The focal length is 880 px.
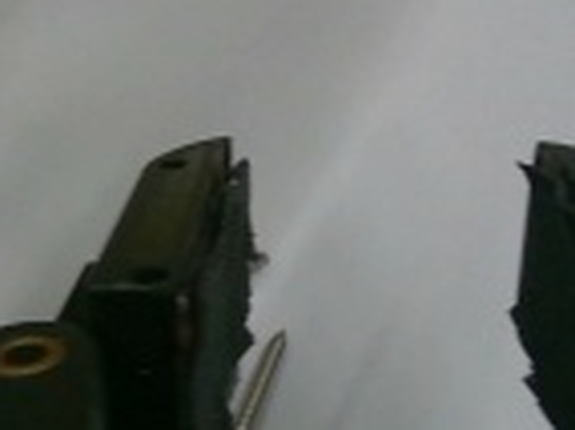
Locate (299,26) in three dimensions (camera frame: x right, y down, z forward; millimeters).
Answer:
(3, -44, 200)

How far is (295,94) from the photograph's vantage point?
18.9 centimetres

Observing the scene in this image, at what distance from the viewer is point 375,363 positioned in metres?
0.161

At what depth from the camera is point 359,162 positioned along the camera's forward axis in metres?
0.183

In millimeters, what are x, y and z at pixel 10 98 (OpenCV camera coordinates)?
(-57, -24, 179)

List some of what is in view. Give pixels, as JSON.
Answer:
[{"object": "small screw", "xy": [255, 387]}]

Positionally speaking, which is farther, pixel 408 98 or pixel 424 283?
pixel 408 98

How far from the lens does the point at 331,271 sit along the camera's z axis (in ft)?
0.556

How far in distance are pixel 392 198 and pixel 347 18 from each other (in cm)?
4.9

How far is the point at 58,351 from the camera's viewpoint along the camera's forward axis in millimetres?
73

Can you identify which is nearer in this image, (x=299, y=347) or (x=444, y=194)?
(x=299, y=347)

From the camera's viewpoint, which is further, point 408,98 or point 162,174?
point 408,98

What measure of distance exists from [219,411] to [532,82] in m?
0.137

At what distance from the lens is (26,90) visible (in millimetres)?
180

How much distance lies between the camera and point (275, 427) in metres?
0.153

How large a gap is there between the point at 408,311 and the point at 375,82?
55mm

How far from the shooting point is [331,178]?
180 mm

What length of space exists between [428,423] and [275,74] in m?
0.082
